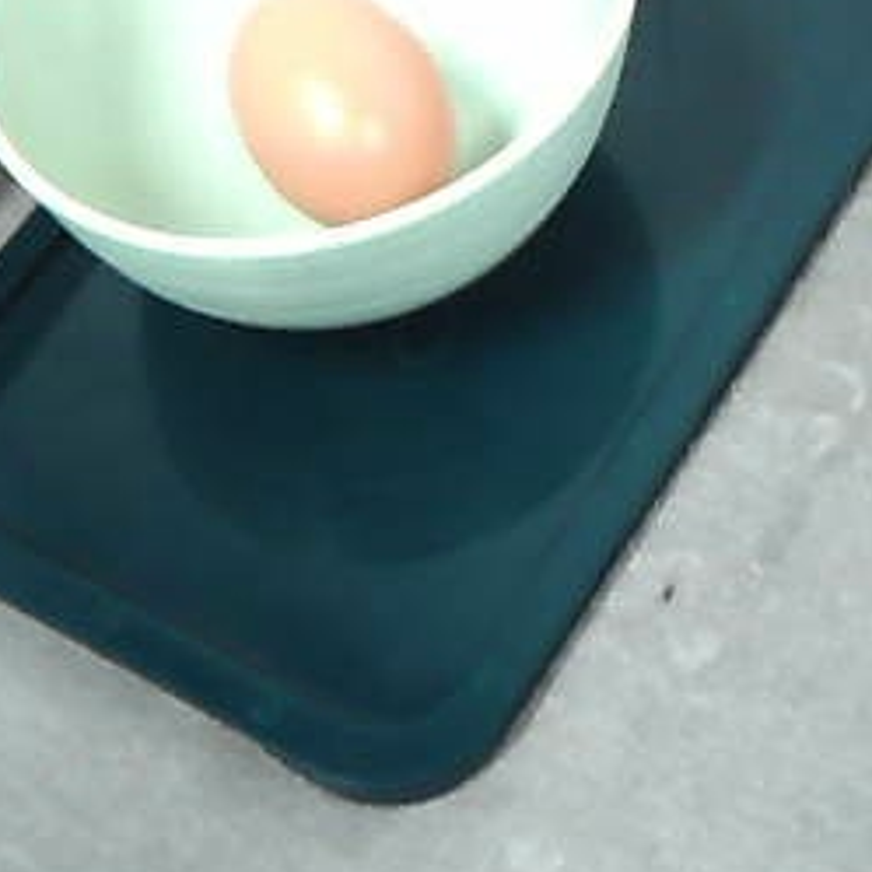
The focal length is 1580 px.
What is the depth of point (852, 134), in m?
0.340
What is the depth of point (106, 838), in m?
0.304
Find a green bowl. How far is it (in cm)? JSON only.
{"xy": [148, 155], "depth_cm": 33.4}
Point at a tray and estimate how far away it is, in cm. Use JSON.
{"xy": [460, 467], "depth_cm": 32.4}
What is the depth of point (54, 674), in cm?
32.1
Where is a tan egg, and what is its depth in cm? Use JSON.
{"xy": [341, 103], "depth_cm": 31.5}
